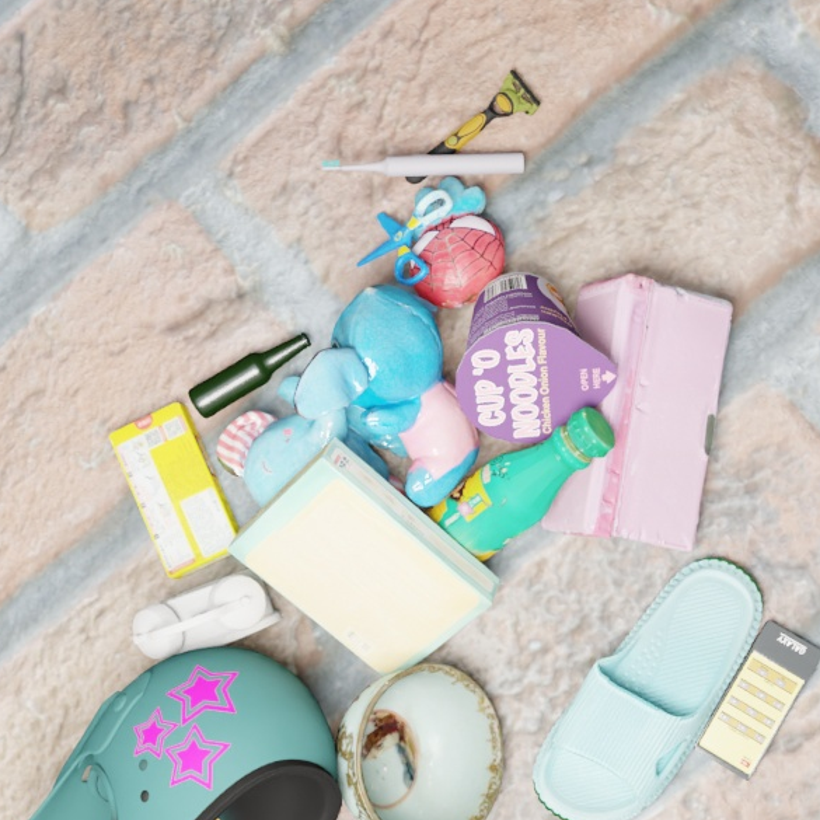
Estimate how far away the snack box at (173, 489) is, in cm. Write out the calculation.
Edge pixels: (143, 416), (206, 565)
True span across the view ≈ 15.3 cm
Span in the image = √((206 - 143)² + (565 - 416)²) = 162 px
Focal length ≈ 1290 px
Distance = focal length × true span / span in the image = 1290 × 15.3 / 162 = 121.8 cm
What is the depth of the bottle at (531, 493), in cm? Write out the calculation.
Edge pixels: (452, 536), (609, 422)
True span across the view ≈ 16.9 cm
Span in the image = √((609 - 452)² + (536 - 422)²) = 194 px
Distance = focal length × true span / span in the image = 1290 × 16.9 / 194 = 112.4 cm
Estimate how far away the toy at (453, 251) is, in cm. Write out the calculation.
Edge pixels: (457, 177), (457, 308)
True span across the view ≈ 12.1 cm
Span in the image = 308 - 177 = 131 px
Distance = focal length × true span / span in the image = 1290 × 12.1 / 131 = 119.2 cm
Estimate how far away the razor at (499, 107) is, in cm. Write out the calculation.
Edge pixels: (429, 154), (514, 69)
True span across the view ≈ 11.4 cm
Span in the image = √((514 - 429)² + (154 - 69)²) = 120 px
Distance = focal length × true span / span in the image = 1290 × 11.4 / 120 = 122.5 cm
